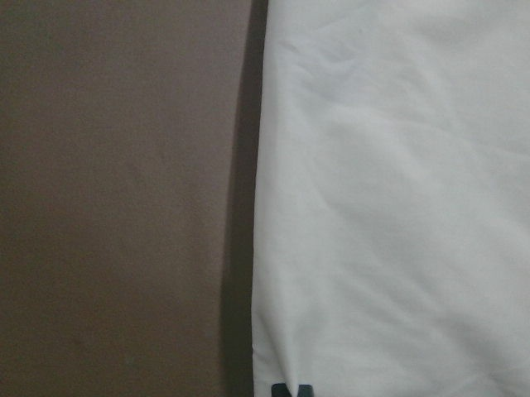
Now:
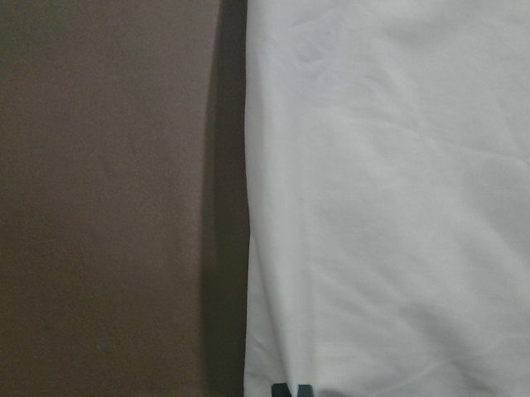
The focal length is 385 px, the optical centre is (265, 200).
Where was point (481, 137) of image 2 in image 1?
[518, 139]
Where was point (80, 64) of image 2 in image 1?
[108, 70]
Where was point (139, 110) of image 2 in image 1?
[168, 116]
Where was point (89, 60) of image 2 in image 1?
[117, 65]
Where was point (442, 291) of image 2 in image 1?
[479, 301]
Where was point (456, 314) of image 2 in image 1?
[494, 325]
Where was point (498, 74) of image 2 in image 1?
out of view
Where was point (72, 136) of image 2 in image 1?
[101, 143]
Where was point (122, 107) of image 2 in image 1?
[150, 112]
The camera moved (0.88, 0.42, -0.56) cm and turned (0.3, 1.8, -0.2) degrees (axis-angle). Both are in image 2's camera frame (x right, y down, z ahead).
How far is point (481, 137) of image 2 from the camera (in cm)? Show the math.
Match in image 1: (518, 139)
Lens distortion: small
With the camera's turn undone = (518, 139) rotated by (-0.3, -1.8, 0.2) degrees = (501, 143)
Parallax in x = 501 - 481 = 20 px
Pixels from centre = 501 - 265 = 236 px
Depth = (focal length * move right - pixels from centre * move ahead) / parallax = (385 * 0.88 - 236 * (-0.56)) / 20 = (338.8 - (-132.16)) / 20 = 470.96 / 20 = 23.5 cm
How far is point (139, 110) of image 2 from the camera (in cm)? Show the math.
Match in image 1: (168, 116)
Lens distortion: small
With the camera's turn undone = (168, 116) rotated by (-0.3, -1.8, 0.2) degrees = (155, 117)
Parallax in x = 155 - 139 = 16 px
Pixels from centre = 155 - 265 = -110 px
Depth = (focal length * move right - pixels from centre * move ahead) / parallax = (385 * 0.88 - (-110) * (-0.56)) / 16 = (338.8 - 61.6) / 16 = 277.2 / 16 = 17.3 cm
